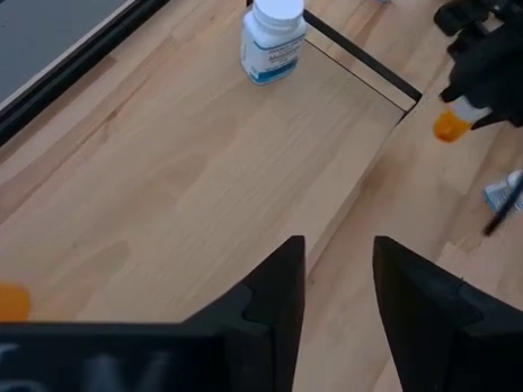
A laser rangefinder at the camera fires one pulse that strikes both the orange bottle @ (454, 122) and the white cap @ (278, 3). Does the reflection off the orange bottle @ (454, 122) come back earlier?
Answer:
No.
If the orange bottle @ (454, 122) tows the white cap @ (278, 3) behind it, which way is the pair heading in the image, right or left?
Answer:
Right.
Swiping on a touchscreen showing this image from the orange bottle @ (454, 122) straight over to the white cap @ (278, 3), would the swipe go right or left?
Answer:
Left.
